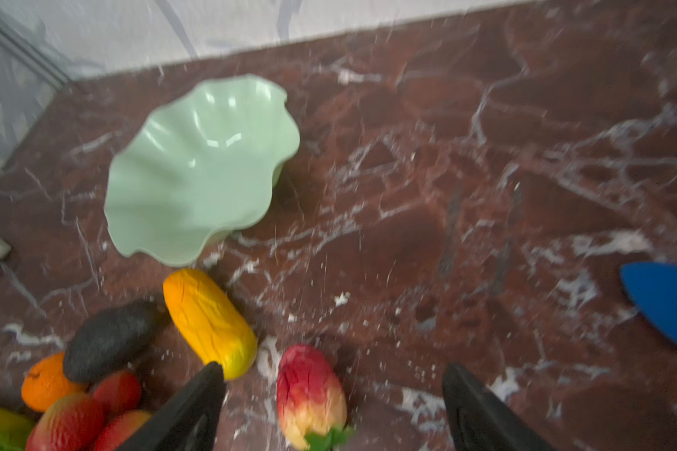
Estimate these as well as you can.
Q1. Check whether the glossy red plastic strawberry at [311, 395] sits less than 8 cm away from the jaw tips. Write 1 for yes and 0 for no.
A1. 0

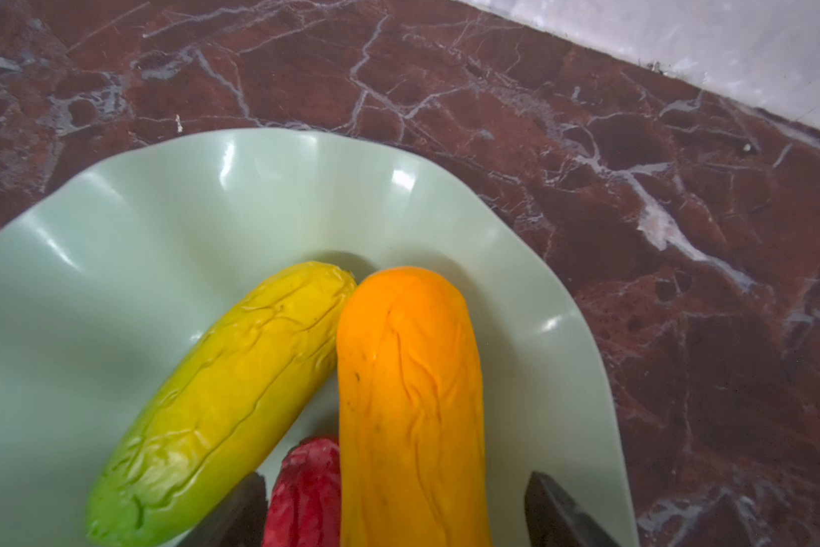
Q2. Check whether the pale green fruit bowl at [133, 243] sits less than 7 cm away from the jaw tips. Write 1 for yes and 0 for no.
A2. 0

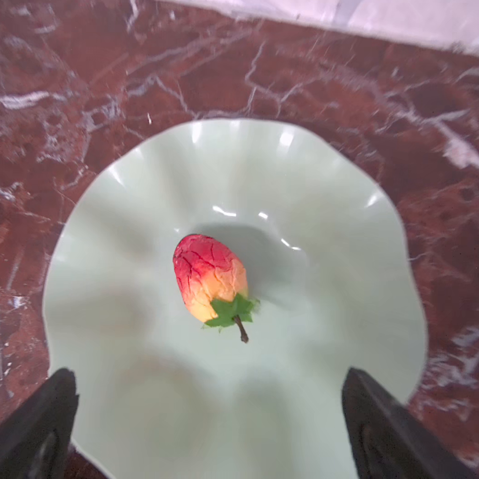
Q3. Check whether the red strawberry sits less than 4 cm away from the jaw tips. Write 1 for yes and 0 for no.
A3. 0

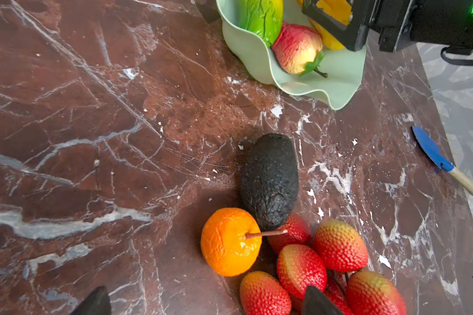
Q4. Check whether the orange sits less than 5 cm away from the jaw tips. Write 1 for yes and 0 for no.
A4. 0

